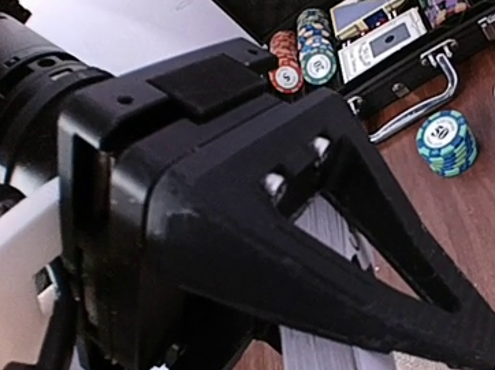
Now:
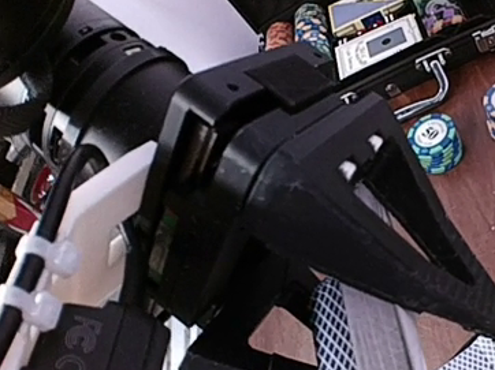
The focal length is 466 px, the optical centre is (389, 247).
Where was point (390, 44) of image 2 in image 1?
[393, 41]
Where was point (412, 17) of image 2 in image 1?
[415, 10]
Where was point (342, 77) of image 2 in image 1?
[346, 81]
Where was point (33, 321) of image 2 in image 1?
out of view
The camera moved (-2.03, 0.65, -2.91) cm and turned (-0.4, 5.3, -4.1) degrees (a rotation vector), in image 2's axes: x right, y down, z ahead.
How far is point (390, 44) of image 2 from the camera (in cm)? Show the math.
Match in image 1: (393, 41)
Lens distortion: too large to triangulate
Estimated depth: about 42.4 cm
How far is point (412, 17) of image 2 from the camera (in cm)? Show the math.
Match in image 1: (415, 10)
Lens distortion: too large to triangulate
Estimated depth: about 43.4 cm
